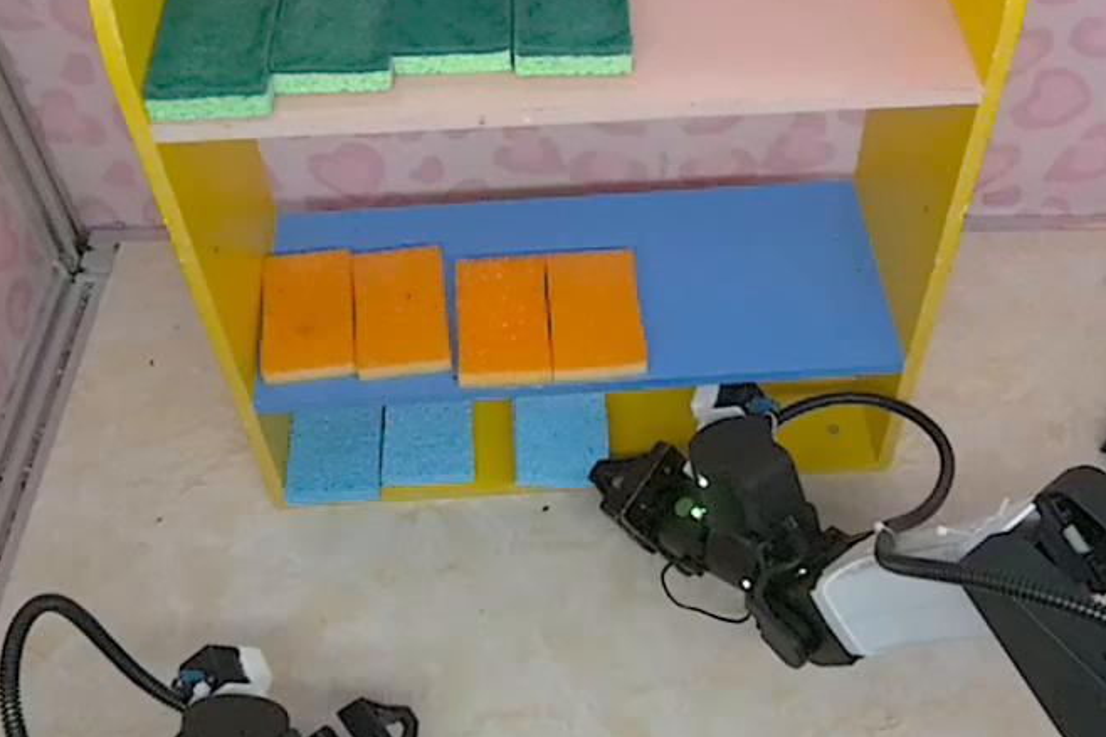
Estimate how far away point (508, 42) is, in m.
0.74
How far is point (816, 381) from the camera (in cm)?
97.1
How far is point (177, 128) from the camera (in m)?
0.72
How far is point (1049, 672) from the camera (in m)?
0.58
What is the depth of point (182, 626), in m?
0.97
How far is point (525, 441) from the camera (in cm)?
99.9
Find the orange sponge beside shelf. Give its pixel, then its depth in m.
(597, 323), 0.954 m
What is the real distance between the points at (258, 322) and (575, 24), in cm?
36.0
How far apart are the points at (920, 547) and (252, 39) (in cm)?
48.2
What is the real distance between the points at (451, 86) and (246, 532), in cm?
46.1
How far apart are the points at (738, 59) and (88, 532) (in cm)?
65.8
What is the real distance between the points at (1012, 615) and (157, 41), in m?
0.56
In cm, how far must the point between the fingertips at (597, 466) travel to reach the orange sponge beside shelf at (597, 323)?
12.4
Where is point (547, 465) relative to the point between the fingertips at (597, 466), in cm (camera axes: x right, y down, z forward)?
-4.0, -0.2, -0.8
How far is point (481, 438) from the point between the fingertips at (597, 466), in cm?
11.1
